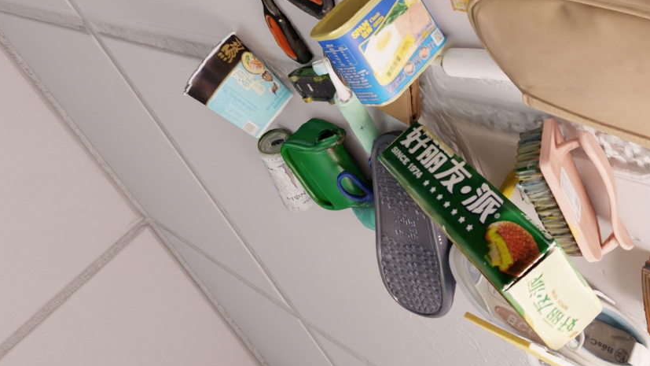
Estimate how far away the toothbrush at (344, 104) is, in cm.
79.9
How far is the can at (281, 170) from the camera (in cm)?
114.0
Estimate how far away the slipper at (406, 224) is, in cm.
89.1
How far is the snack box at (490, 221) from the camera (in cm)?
69.0
